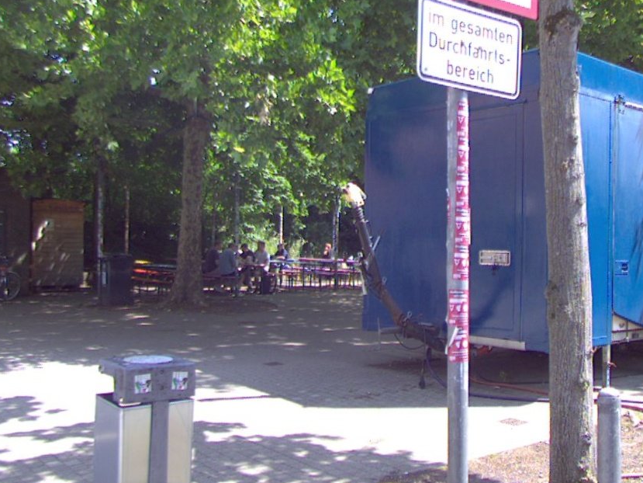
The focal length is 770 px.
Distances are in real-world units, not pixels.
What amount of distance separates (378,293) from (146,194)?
78.3 ft

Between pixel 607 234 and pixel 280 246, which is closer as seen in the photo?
pixel 607 234

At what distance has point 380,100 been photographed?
839 cm

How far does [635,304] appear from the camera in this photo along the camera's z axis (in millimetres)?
7298

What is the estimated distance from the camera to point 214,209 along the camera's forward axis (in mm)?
31386

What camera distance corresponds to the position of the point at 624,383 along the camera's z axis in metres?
7.42

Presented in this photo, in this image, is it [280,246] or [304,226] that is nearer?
[280,246]

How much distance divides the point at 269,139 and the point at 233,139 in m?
0.42

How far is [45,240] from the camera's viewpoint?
67.5 ft

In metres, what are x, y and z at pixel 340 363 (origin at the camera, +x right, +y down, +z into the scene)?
(0.22, 1.28, 8.38)

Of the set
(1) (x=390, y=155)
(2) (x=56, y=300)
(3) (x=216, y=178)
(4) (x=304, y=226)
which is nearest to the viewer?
(1) (x=390, y=155)

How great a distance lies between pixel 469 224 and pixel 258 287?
13624mm

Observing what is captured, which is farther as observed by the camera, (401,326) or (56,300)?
(56,300)

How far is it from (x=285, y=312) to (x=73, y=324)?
4.01 meters

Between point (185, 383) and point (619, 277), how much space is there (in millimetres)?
4160

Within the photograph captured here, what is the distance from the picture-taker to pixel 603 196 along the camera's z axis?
6941 millimetres

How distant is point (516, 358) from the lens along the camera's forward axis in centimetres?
883

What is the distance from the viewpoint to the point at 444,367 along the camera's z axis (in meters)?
8.15

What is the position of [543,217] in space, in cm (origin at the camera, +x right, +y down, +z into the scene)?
(194, -20, 663)

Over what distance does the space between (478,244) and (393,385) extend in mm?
1503

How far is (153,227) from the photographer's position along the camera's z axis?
27.0 metres

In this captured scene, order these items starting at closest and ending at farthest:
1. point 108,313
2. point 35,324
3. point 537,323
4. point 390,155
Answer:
point 537,323
point 390,155
point 35,324
point 108,313

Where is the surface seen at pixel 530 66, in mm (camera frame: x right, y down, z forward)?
(639, -511, 2332)
